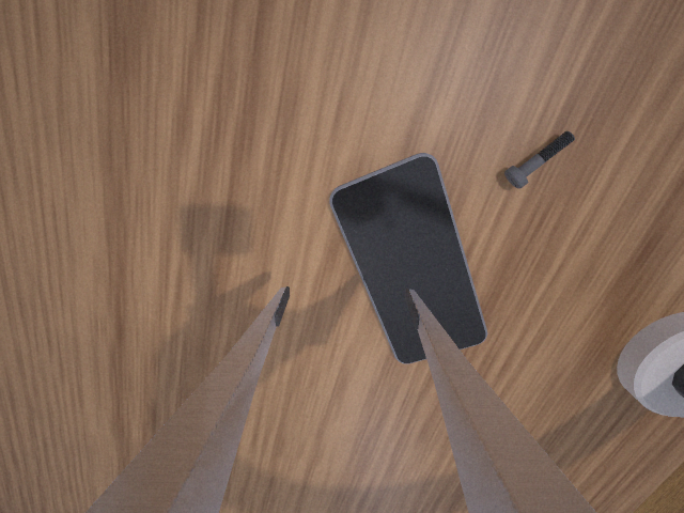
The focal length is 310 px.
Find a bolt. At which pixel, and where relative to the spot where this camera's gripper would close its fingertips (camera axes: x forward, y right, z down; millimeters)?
(537, 160), offset (28, 119, -79)

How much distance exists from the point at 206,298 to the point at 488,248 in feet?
0.746

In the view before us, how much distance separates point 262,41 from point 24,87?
166mm

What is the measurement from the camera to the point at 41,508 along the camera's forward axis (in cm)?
38.2

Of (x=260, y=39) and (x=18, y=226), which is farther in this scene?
(x=18, y=226)

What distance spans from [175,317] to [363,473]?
0.250 metres

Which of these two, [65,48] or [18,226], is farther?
[18,226]

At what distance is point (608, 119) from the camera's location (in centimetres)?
19.1

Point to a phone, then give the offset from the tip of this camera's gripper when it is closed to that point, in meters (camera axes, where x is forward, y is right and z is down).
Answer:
(409,252), offset (0.058, 0.046, -0.022)

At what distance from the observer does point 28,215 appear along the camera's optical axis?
0.238 metres

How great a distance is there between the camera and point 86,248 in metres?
0.246

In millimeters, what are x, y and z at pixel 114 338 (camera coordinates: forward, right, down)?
(277, -206, 74)

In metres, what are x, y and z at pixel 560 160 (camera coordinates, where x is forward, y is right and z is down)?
(0.201, 0.144, -0.063)

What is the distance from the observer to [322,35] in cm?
18.4

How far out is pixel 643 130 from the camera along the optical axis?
19.2cm

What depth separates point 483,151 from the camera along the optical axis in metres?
0.202

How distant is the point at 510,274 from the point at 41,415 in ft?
1.563

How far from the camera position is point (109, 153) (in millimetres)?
217

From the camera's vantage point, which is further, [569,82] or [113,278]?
[113,278]
